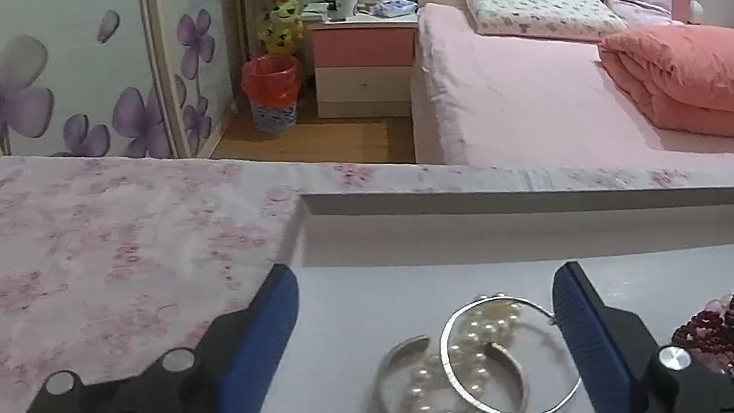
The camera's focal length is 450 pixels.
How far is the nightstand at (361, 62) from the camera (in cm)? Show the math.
True size ≈ 45.5 cm
Edge pixels: (361, 14), (363, 116)
Size in the image = √((363 - 361)² + (116 - 14)²) = 102 px
Distance from the camera = focal length × true size / size in the image = 450 × 45.5 / 102 = 200.7 cm
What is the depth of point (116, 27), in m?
1.017
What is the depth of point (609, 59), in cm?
142.6
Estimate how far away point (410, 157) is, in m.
1.748
